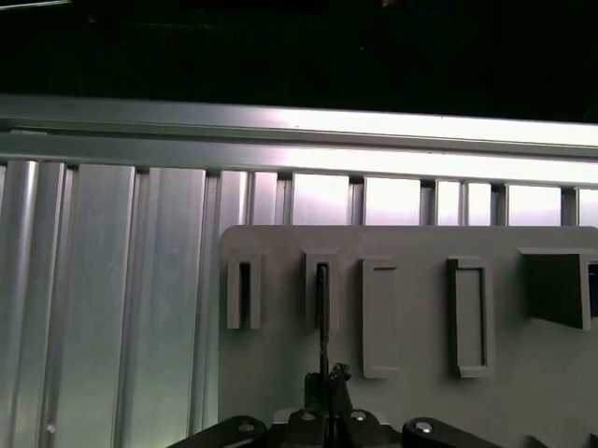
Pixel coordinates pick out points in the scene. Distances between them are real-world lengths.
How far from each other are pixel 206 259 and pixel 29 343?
10.5cm

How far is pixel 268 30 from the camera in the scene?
0.981m

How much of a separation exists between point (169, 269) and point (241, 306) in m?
0.048

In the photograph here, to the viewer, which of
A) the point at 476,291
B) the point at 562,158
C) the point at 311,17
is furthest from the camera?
the point at 311,17

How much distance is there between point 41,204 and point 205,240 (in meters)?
0.092

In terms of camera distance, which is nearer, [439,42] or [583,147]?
[583,147]

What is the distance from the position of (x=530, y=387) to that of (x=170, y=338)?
0.191 meters

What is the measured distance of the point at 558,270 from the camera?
0.566 feet

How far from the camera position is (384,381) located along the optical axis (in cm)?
19.1

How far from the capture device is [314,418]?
11.2 cm

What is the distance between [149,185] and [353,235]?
0.372ft

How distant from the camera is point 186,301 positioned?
0.647ft

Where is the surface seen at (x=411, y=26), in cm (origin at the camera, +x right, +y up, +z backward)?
(30.9, 55.0, -99.6)

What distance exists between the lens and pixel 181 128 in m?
0.202

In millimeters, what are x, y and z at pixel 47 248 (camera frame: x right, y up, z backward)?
(-136, -11, -198)

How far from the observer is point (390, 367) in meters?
0.182

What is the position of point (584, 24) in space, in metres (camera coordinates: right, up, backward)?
(0.792, 0.565, -1.015)

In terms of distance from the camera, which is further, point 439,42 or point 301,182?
point 439,42

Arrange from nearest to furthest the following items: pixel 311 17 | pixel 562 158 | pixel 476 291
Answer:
pixel 476 291 → pixel 562 158 → pixel 311 17

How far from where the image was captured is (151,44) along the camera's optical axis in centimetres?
97.1

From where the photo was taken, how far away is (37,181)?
7.92 inches

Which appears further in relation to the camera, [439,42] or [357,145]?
[439,42]

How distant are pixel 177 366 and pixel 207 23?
1014 mm
